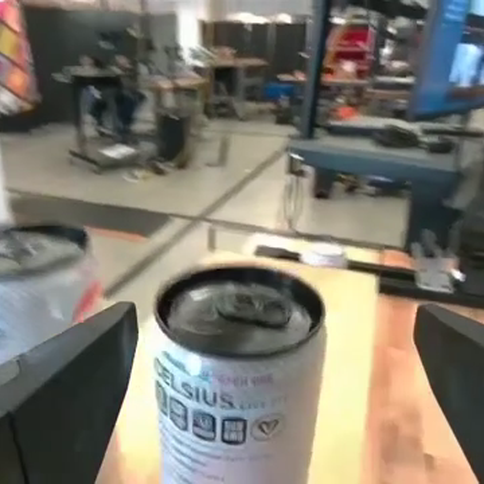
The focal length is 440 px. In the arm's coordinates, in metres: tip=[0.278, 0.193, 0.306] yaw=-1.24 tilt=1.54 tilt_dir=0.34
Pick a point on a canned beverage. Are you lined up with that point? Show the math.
Canned beverage: at (23, 288)
Spot straight below the gripper: (277, 388)
Offset right in the image ≈ -0.088 m
Offset up in the image ≈ 0.043 m
Image right, in the arm's axes = (cos(yaw), sin(yaw)) = (cos(-1.24), sin(-1.24)) = (0.325, -0.946)
Image up, in the arm's axes = (-sin(yaw), cos(yaw)) = (0.946, 0.325)
Move = offset right × image right + offset up × image up = -0.088 × (0.325, -0.946) + 0.043 × (0.946, 0.325) = (0.012, 0.097) m
New position = tip + move = (0.278, 0.193) + (0.012, 0.097) = (0.290, 0.290) m
Length of the move = √(0.012² + 0.097²) = 0.098 m
Lined up (within 0.02 m)? 0.098 ≥ 0.02, so no
